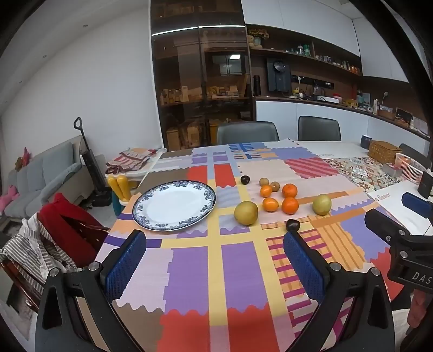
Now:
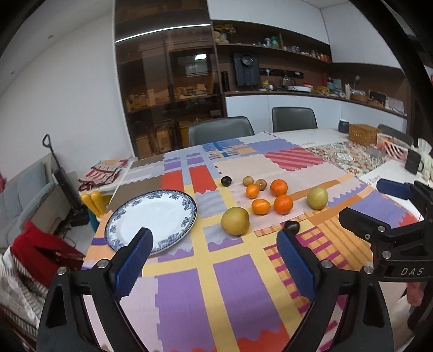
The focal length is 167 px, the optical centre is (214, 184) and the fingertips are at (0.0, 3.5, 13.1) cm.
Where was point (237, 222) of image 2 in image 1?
[247, 214]
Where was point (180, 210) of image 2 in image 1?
[201, 199]
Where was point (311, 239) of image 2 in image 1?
[308, 238]
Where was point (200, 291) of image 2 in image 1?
[207, 265]
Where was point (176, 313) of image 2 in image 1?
[182, 280]
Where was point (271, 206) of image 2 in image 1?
[279, 205]
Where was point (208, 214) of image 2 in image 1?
[224, 205]
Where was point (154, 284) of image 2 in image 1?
[170, 255]
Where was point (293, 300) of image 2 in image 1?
[281, 286]
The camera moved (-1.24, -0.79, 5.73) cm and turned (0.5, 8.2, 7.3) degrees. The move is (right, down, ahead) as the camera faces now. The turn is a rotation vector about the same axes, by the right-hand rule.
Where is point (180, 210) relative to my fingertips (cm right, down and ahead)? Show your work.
Same point in image 1: (201, 199)
Lens distortion: small
Corrected for the turn = (201, 199) rotated by (-0.5, -8.2, -7.3) degrees = (179, 204)
Parallax in y = 204 - 210 = -6 px, too small to triangulate
Depth ≈ 35.6 cm
Right of the camera ≈ -7.5 cm
Down from the camera ≈ 5.8 cm
Offset = (right, down, depth) - fingertips = (-7.5, 5.8, 35.6) - (0.0, 3.5, 13.1) = (-7.5, 2.3, 22.5) cm
If I closed now, would that point be between the fingertips? no
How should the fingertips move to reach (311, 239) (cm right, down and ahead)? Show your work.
Same point in image 1: (308, 238)
Lens distortion: large, but it mostly cancels out here
Corrected for the turn = (308, 238) rotated by (-0.5, -8.2, -7.3) degrees = (285, 226)
Parallax in x = 285 - 311 = -26 px
Pixels from centre = 285 - 214 = 71 px
Depth = (focal length * move right - pixels from centre * move ahead) / parallax = (167 * (-1.24) - 71 * 5.73) / (-26) = (-207.08 - 406.83) / (-26) = -613.91 / (-26) = 23.6 cm
Right of the camera ≈ 16.3 cm
Down from the camera ≈ 9.3 cm
Offset = (right, down, depth) - fingertips = (16.3, 9.3, 23.6) - (0.0, 3.5, 13.1) = (16.3, 5.8, 10.5) cm
If I closed now, would that point be between the fingertips? no
